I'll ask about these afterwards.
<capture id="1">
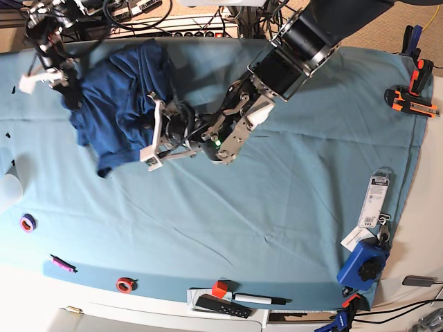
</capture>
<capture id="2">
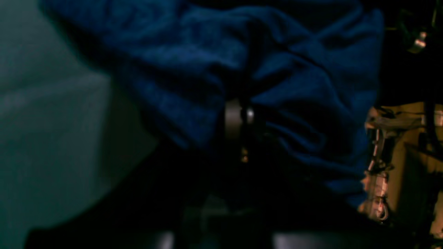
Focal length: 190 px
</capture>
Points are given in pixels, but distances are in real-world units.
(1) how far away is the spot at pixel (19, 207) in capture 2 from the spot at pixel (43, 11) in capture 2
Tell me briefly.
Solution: Approximately 9.2 cm.
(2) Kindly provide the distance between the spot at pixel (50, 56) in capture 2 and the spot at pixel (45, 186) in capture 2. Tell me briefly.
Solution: Somewhere around 6.2 cm.
